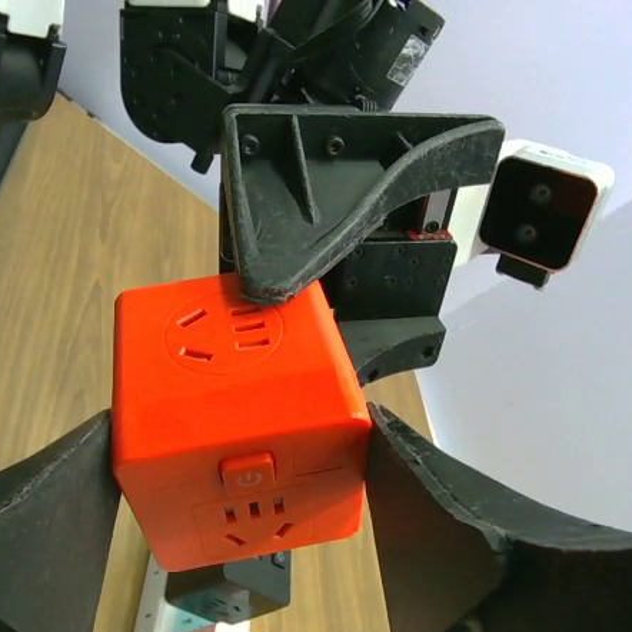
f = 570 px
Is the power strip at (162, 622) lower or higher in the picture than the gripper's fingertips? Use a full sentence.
The power strip at (162, 622) is lower in the picture.
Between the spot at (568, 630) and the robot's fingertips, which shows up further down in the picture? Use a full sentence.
In the picture, the spot at (568, 630) appears further down.
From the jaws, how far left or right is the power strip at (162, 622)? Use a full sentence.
To line the gripper up with the power strip at (162, 622), it needs to move 59 millimetres left.
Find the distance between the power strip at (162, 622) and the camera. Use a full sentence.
The power strip at (162, 622) is at a depth of 352 millimetres.
